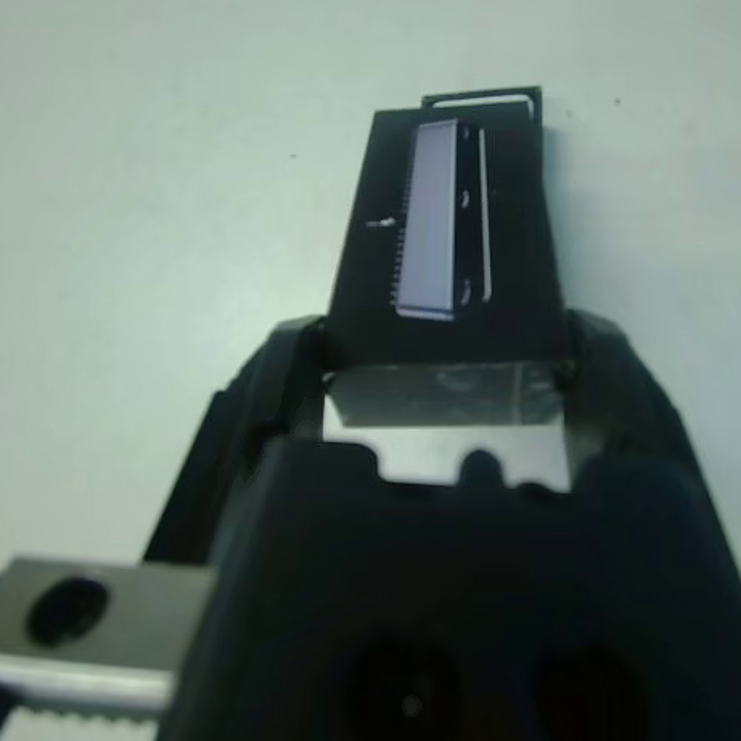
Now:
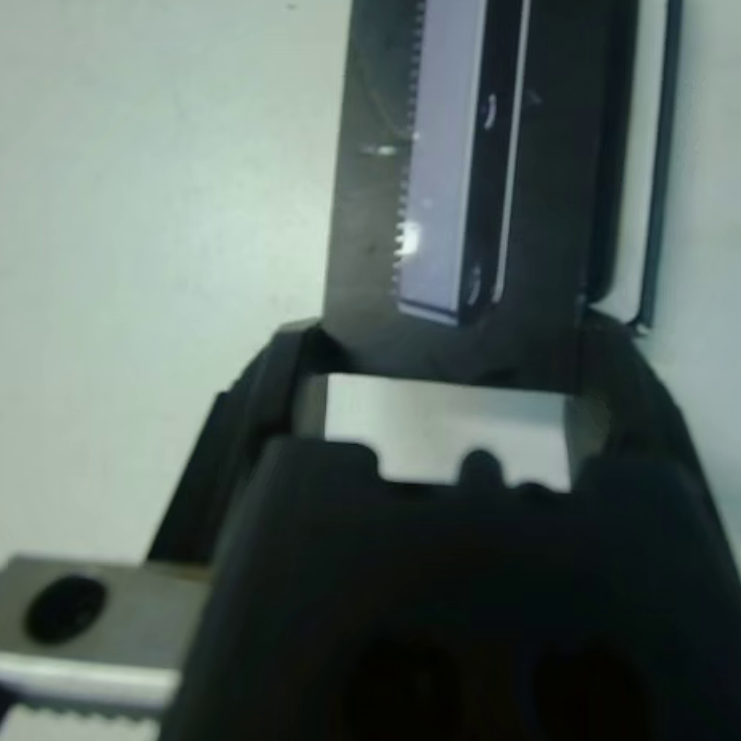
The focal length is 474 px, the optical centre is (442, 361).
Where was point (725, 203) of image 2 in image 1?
[595, 262]
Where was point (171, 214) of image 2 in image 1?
[206, 298]
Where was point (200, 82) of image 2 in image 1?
[229, 208]
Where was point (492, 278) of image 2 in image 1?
moved
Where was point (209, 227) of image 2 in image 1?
[234, 305]
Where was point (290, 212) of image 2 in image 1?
[292, 291]
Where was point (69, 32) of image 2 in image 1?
[135, 179]
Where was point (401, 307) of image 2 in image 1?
moved
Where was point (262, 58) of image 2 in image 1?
[273, 190]
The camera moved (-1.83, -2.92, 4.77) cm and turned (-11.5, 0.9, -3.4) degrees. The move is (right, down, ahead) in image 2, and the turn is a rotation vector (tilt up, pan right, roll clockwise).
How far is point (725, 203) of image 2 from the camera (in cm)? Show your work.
Match in image 1: (595, 262)
Lens distortion: small
Without the rotation = (595, 262) rotated by (11.5, -0.9, 3.4) degrees = (605, 168)
Shift in x = 605 - 725 = -120 px
Pixels from centre = 605 - 442 = 163 px
Depth = (focal length × move right - pixels from centre × move ahead) / shift = (474 × (-1.83) - 163 × 4.77) / (-120) = (-867.42 - 777.51) / (-120) = -1644.93 / (-120) = 13.7 cm
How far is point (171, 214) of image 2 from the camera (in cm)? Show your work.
Match in image 1: (206, 298)
Lens distortion: small
Without the rotation = (206, 298) rotated by (11.5, -0.9, 3.4) degrees = (191, 181)
Shift in y = 181 - 214 = -33 px
Pixels from centre = 181 - 361 = -180 px
Depth = (focal length × move down - pixels from centre × move ahead) / shift = (474 × (-2.92) - (-180) × 4.77) / (-33) = (-1384.08 - (-858.6)) / (-33) = -525.48 / (-33) = 15.9 cm
